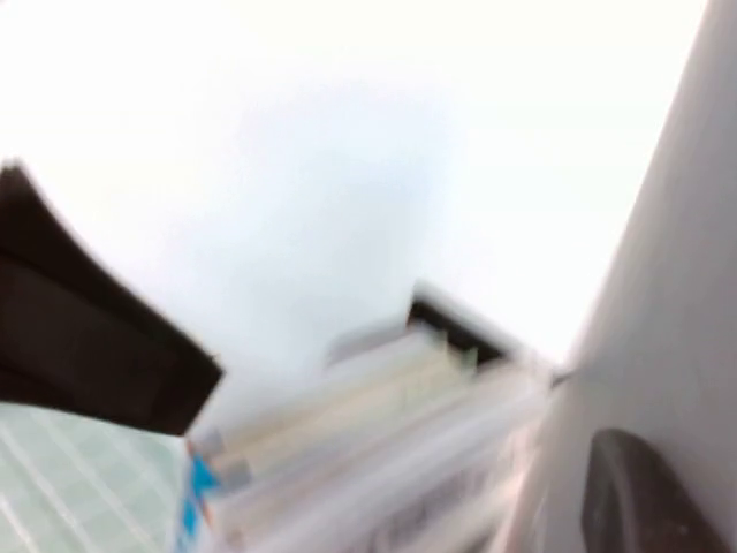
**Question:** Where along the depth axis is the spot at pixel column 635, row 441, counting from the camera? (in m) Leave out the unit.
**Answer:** 0.106

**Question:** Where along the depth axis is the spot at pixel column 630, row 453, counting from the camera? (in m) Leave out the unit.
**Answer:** 0.101

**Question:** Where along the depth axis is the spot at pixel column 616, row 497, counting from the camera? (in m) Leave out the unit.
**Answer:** 0.093

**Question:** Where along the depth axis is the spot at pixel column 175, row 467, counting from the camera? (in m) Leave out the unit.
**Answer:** 0.636

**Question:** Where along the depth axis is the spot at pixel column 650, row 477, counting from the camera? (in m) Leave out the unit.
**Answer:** 0.094

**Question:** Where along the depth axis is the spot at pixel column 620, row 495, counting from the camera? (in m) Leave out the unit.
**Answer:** 0.092

